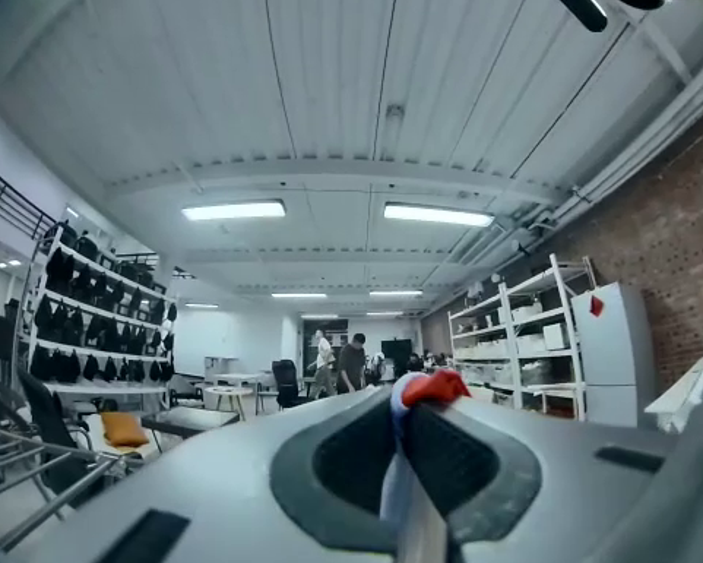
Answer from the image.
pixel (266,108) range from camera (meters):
1.48
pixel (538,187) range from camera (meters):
1.87
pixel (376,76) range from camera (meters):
1.20
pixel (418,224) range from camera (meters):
3.00
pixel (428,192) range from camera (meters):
2.33
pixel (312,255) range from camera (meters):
3.88
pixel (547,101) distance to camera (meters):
1.01
